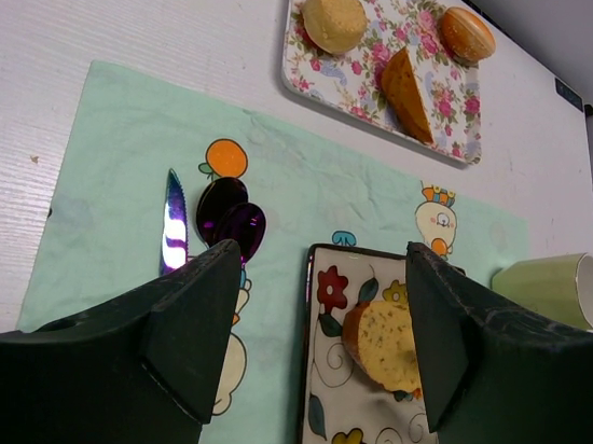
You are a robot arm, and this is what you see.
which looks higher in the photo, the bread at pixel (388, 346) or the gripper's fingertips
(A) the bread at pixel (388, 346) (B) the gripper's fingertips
B
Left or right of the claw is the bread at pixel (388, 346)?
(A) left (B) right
B
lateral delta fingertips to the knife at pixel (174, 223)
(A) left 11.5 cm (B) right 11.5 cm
A
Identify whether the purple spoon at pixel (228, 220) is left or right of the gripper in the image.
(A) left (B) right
A
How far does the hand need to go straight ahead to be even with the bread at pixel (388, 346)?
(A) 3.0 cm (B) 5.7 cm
B
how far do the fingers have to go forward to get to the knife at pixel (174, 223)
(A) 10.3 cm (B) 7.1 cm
A
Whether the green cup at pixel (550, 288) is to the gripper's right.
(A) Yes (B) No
A
